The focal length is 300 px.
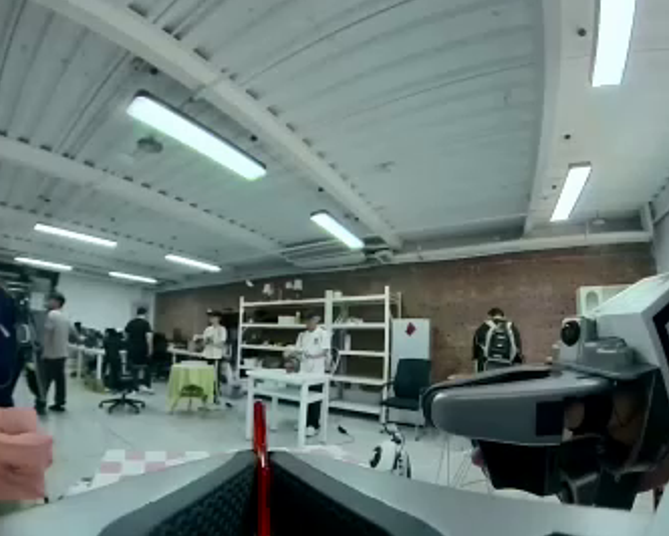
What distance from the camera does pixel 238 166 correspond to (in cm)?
237.7

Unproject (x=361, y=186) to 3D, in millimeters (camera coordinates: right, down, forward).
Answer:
(332, -954, 3617)

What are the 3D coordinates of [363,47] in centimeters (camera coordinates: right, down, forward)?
(24.1, -140.3, 179.0)

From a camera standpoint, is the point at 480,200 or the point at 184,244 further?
the point at 184,244

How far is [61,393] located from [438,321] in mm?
5597

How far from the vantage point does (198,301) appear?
5.653 meters

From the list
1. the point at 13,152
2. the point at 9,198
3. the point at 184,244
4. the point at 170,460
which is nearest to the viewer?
the point at 170,460

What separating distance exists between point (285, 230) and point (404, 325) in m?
2.383

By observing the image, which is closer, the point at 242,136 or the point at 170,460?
the point at 170,460

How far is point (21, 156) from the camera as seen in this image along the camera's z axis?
1.969 meters

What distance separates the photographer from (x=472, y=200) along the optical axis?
3.898 m

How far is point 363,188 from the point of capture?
3.645 metres

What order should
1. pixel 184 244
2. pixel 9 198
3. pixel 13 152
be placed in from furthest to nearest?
1. pixel 184 244
2. pixel 9 198
3. pixel 13 152

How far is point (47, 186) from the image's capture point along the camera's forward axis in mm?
2811

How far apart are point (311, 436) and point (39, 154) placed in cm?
438.5

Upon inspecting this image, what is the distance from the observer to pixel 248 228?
4810 millimetres

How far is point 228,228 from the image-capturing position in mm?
4507

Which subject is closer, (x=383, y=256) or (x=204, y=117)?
(x=204, y=117)

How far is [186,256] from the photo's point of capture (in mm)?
5173

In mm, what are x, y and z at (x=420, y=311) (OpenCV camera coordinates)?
(1382, 675, 4925)

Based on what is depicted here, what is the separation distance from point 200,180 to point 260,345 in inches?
126.74

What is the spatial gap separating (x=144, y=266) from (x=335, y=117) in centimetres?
473.5

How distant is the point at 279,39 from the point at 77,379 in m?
6.634
